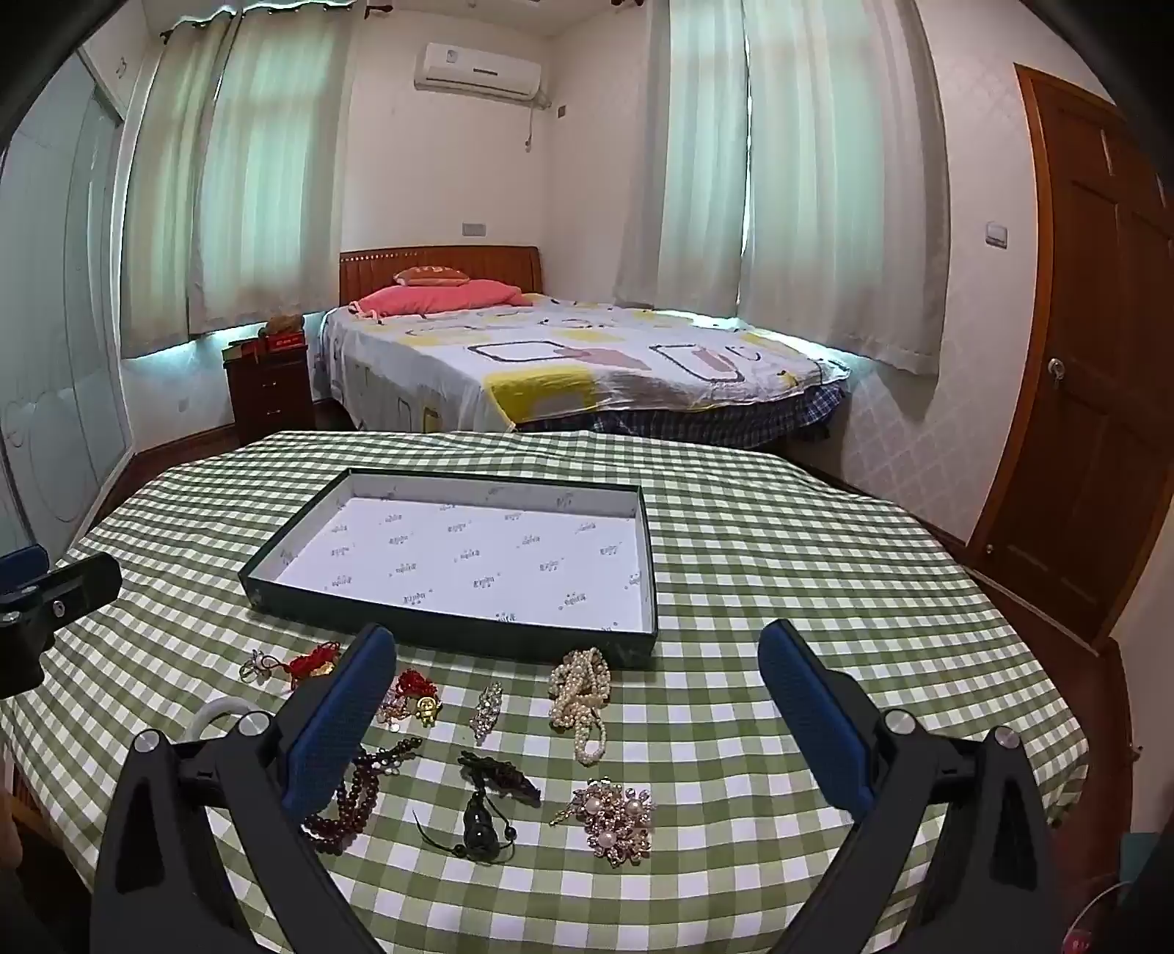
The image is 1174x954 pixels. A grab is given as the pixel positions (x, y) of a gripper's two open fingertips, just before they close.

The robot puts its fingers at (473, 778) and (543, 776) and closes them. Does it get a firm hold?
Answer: No

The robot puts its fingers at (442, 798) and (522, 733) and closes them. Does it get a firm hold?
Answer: Yes

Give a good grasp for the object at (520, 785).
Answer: [[484, 796], [517, 751]]

